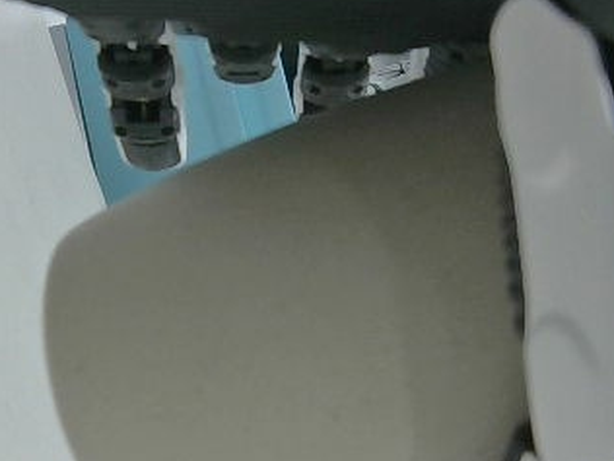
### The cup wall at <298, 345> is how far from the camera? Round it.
11 cm

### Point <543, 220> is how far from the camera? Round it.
8 cm

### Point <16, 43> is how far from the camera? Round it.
43 cm

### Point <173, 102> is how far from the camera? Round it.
18 cm

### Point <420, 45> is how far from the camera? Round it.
10 cm

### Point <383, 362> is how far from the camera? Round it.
11 cm

